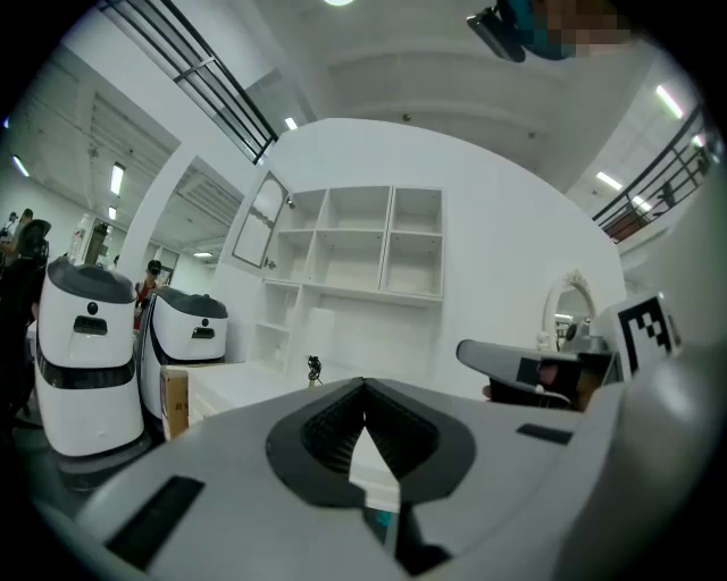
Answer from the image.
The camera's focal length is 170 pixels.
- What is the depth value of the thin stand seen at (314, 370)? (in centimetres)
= 61.7
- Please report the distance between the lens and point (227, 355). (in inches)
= 49.2
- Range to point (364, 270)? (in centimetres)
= 105.2
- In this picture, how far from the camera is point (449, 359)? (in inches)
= 33.3
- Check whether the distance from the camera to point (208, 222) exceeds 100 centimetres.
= yes
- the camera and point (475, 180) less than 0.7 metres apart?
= no
